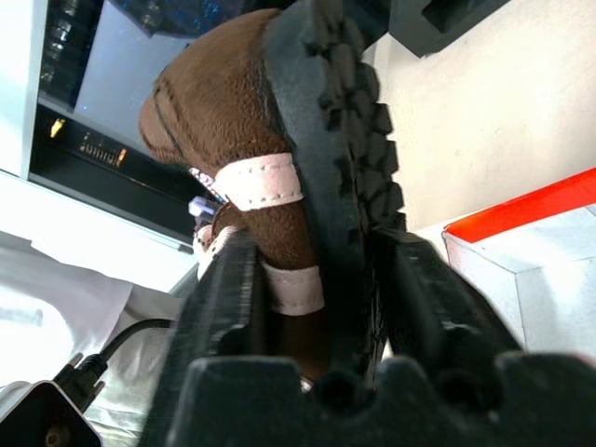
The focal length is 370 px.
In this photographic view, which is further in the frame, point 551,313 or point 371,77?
point 551,313

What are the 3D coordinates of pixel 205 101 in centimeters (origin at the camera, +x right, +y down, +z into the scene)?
(-1.7, -2.3, 7.0)

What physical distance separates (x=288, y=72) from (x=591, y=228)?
8.03 inches

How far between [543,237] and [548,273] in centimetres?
3.1

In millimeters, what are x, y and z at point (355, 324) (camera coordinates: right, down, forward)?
(14, 23, 82)

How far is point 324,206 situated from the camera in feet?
0.24

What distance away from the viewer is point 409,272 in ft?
0.24

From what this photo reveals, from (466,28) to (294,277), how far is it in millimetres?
442

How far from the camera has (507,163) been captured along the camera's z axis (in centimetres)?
30.5

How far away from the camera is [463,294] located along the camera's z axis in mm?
67

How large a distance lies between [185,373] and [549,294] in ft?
0.79

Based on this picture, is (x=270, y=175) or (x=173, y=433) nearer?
(x=173, y=433)

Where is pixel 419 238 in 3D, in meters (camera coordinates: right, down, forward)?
(0.029, 0.004, 0.083)

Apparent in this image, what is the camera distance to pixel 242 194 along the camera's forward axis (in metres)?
0.07

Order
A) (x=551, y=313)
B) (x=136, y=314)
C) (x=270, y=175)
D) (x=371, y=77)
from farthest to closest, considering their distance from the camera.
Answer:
(x=136, y=314) → (x=551, y=313) → (x=371, y=77) → (x=270, y=175)

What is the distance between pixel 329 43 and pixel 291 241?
0.134ft

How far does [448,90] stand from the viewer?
40.9 centimetres

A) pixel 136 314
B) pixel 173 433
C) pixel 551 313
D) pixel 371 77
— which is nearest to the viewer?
pixel 173 433

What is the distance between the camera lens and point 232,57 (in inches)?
2.86

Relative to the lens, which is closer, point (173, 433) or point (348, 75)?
point (173, 433)

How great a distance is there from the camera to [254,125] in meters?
0.07

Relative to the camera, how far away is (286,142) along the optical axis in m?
0.07

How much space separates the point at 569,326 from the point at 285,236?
0.22 m
